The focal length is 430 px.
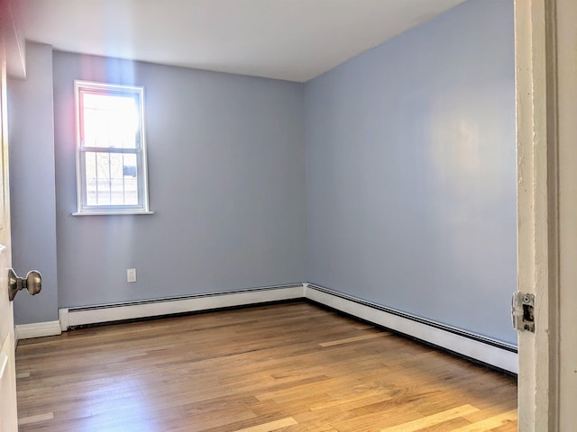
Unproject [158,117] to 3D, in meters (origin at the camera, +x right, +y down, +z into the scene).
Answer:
(-1.18, -0.90, 3.89)

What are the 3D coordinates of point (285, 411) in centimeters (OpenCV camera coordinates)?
(-2, 95, 208)

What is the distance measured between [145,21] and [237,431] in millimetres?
2644

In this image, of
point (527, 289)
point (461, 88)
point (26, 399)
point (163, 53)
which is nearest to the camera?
point (527, 289)

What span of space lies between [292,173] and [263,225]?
2.09 feet

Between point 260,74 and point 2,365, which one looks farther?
point 260,74

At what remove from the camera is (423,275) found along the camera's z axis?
3.10 metres

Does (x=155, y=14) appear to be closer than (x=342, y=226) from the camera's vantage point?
Yes

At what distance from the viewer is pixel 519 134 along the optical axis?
58cm

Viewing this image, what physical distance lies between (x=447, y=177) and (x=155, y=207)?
2.49 metres

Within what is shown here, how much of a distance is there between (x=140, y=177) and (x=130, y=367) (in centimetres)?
181

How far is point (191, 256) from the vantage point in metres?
4.05

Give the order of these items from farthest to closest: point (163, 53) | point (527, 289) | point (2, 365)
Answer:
point (163, 53) > point (2, 365) > point (527, 289)

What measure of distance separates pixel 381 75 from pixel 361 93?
28cm

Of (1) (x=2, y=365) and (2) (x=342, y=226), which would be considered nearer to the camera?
(1) (x=2, y=365)

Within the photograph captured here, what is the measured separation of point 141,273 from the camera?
3844 millimetres

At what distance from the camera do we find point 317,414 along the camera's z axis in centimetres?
205

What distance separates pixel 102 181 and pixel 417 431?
3135mm

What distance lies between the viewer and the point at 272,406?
84.1 inches

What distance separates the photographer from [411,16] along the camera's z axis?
2.93 meters

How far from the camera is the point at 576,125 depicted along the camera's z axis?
0.50m

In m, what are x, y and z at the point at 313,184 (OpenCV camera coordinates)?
(0.26, -0.32, 4.46)

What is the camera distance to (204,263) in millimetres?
4105
